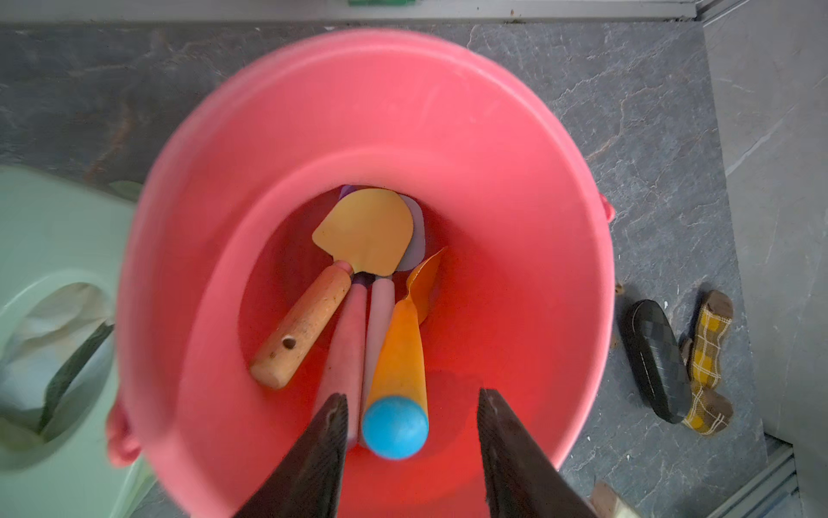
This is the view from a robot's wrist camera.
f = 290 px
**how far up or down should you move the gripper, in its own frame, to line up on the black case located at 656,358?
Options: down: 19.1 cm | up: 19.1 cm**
down: 19.1 cm

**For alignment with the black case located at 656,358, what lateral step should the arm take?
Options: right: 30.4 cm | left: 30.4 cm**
right: 30.4 cm

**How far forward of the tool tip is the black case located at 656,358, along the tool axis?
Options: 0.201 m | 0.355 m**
0.201 m

